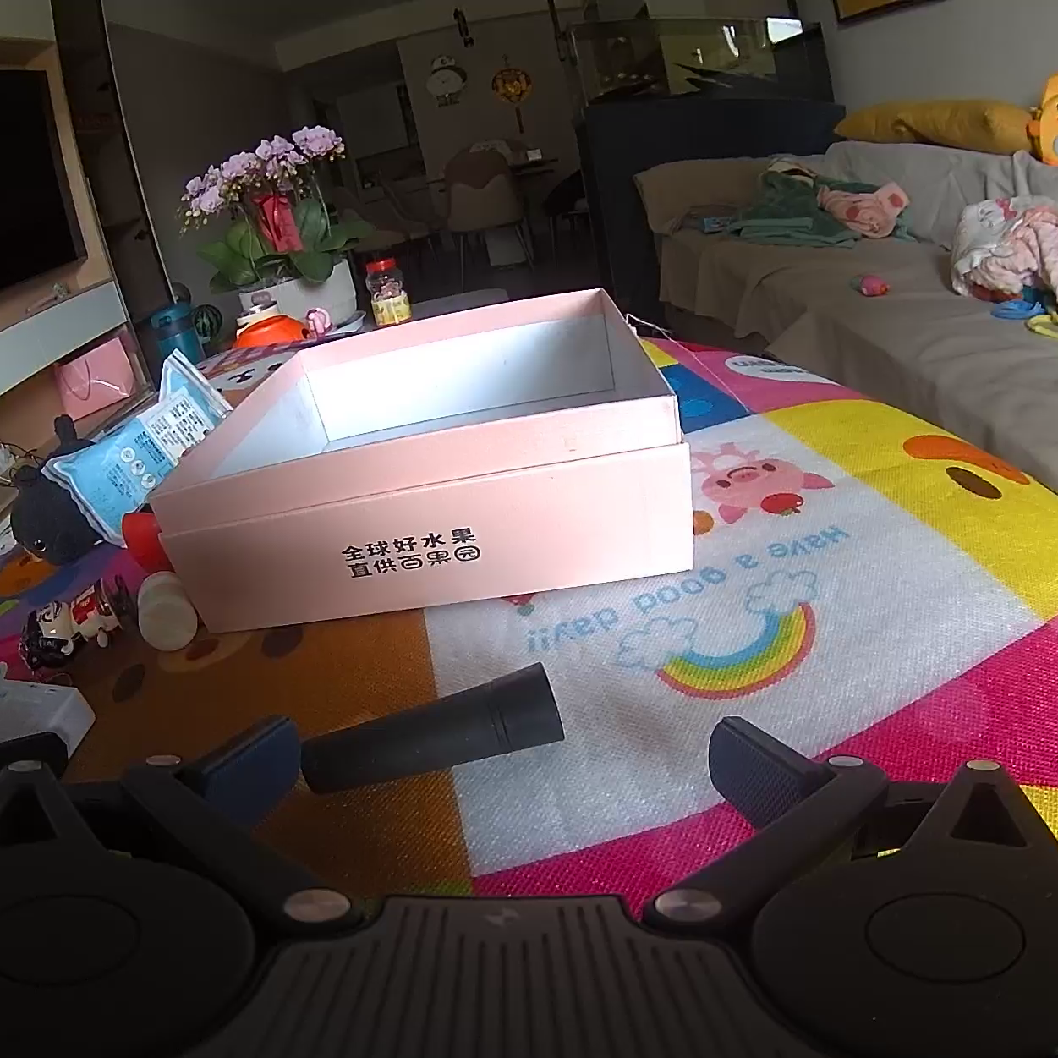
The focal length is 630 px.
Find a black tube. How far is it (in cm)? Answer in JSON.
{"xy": [505, 715], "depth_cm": 14.6}
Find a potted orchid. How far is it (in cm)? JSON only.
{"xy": [284, 242], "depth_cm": 113.8}
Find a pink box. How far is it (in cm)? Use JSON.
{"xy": [515, 436], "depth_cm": 19.7}
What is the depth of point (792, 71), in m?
1.626
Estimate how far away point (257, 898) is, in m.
0.056
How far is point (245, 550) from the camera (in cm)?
22.3
